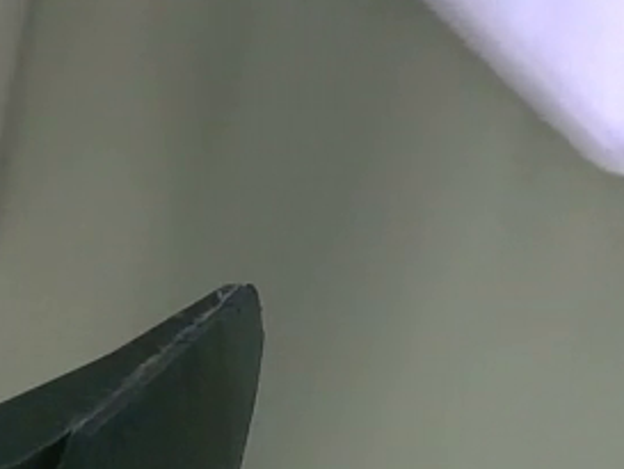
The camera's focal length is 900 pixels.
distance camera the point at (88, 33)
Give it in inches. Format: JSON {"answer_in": 13.3}
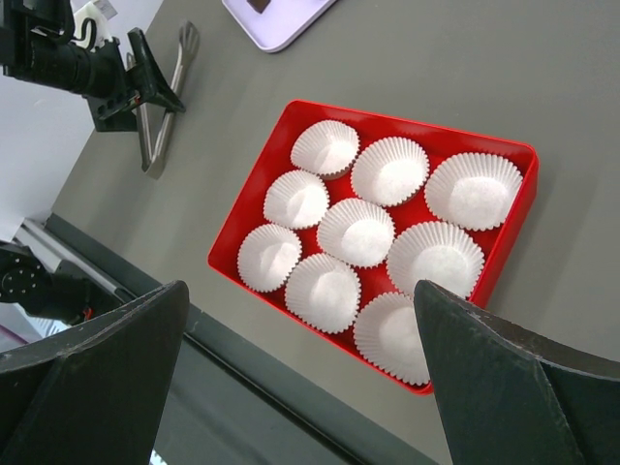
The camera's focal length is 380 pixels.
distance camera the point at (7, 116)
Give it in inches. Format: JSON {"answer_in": 26.4}
